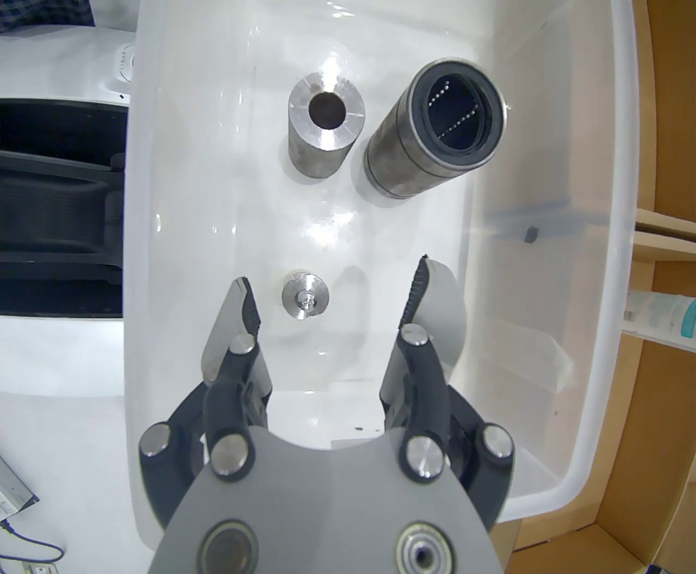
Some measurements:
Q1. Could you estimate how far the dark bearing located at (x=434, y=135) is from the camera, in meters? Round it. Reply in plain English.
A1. The dark bearing located at (x=434, y=135) lies at roughly 0.11 m from the camera.

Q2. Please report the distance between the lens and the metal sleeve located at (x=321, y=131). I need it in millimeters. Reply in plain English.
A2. In this image, the depth of the metal sleeve located at (x=321, y=131) is roughly 125 mm.

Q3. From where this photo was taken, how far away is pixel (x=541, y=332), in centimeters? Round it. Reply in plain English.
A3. The distance from the camera to pixel (x=541, y=332) is 14 cm.

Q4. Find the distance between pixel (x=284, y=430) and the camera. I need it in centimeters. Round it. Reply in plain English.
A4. From where the picture was taken, pixel (x=284, y=430) is about 19 cm away.

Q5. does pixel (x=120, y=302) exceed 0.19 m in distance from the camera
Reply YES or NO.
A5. YES.

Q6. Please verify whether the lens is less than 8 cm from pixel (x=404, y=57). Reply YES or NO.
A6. NO.

